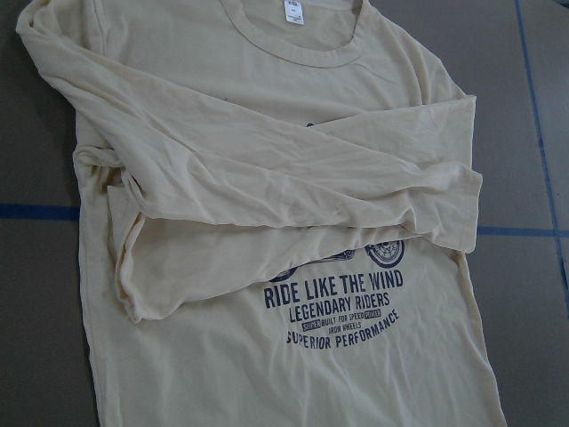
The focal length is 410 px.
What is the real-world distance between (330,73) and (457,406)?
36.7 centimetres

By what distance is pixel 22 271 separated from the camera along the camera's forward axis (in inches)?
10.60

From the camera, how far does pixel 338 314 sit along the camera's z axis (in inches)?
14.80

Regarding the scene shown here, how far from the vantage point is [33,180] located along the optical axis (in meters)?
0.282

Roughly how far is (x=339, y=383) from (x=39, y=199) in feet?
0.903

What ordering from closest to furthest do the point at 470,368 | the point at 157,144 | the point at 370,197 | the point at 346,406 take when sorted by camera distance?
1. the point at 157,144
2. the point at 346,406
3. the point at 370,197
4. the point at 470,368

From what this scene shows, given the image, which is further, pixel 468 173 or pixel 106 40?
pixel 468 173

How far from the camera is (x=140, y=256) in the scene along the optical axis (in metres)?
0.302

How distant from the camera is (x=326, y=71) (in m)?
0.426

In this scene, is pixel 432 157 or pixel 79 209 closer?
pixel 79 209

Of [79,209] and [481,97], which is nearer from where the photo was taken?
[79,209]

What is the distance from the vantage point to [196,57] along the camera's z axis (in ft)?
1.177

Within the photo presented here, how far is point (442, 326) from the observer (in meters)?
0.434

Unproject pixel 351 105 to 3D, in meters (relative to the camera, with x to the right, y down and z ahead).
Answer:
(0.070, -0.116, 0.434)

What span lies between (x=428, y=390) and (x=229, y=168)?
0.951 ft

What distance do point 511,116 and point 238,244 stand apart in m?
0.451

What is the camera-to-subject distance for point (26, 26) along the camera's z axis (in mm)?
298

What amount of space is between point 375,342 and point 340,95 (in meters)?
0.248

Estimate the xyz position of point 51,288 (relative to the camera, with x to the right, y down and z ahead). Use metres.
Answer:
(-0.156, 0.048, 0.275)

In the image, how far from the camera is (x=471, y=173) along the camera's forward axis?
47.0cm

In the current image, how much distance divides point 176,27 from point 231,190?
15.1 cm

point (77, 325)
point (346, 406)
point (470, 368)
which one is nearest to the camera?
point (77, 325)

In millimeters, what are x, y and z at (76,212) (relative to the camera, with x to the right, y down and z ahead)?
(-147, -3, 291)
